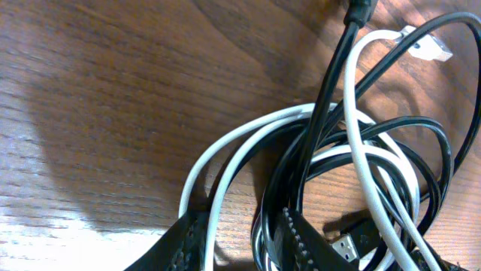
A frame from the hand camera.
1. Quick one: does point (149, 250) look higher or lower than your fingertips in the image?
Lower.
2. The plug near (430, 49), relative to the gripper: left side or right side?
Right.
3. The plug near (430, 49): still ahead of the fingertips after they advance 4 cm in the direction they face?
Yes.
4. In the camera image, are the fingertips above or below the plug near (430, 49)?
Below.
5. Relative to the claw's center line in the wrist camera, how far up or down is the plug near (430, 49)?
5.8 cm up.
